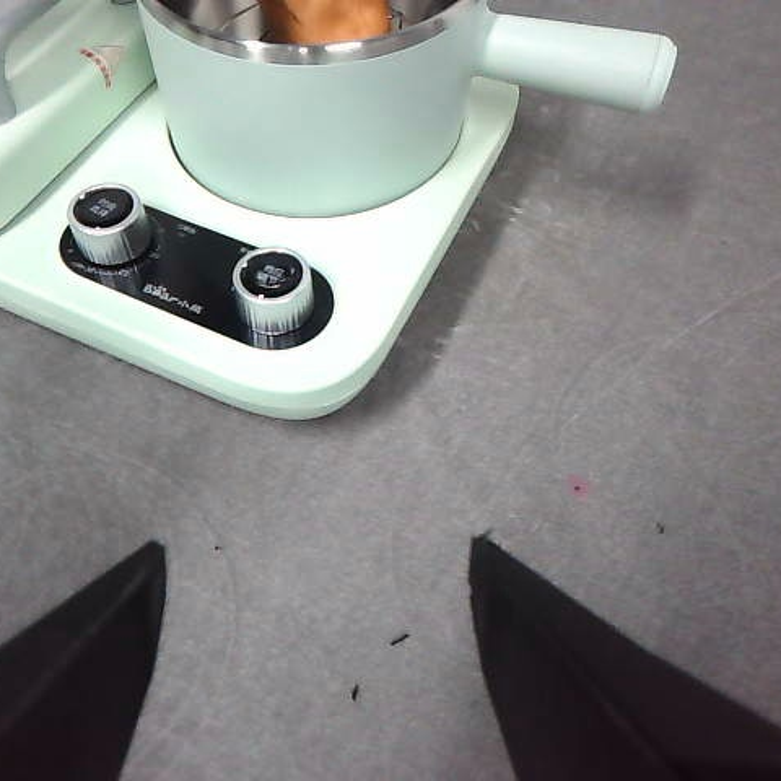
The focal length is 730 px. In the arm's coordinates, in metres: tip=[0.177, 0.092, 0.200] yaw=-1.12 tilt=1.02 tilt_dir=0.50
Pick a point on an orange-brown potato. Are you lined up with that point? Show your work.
Orange-brown potato: pixel (318, 25)
Where the gripper would land if lowered vertically: (354, 771)
Offset right in the image ≈ -0.004 m
Offset up in the image ≈ 0.283 m
Image right, in the arm's axes = (cos(yaw), sin(yaw)) = (cos(-1.12), sin(-1.12)) = (0.436, -0.900)
Image up, in the arm's axes = (-sin(yaw), cos(yaw)) = (0.900, 0.436)
Move = offset right × image right + offset up × image up = -0.004 × (0.436, -0.900) + 0.283 × (0.900, 0.436) = (0.253, 0.127) m
New position = tip + move = (0.177, 0.092) + (0.253, 0.127) = (0.430, 0.219) m
Distance to move = √(0.253² + 0.127²) = 0.283 m
Lined up (within 0.02 m)? 0.283 ≥ 0.02, so no
